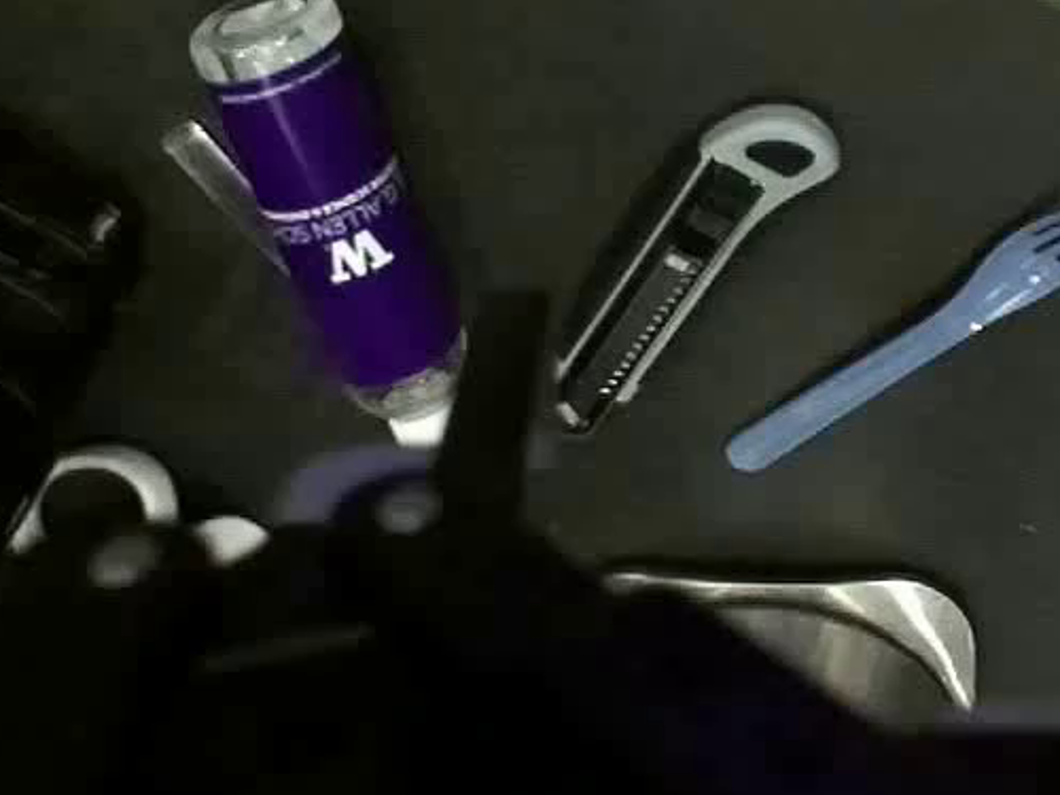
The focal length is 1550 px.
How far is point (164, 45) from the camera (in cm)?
58.2
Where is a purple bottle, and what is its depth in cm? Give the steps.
Position in the image: (297, 98)
Edges: (278, 245), (405, 190)
Apparent span = √((405 - 278)² + (245 - 190)²) = 138 px
True span ≈ 4.7 cm
Depth = focal length · true span / apparent span = 1550 · 4.7 / 138 = 52.8 cm
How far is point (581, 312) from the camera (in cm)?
61.5
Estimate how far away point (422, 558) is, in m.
0.108
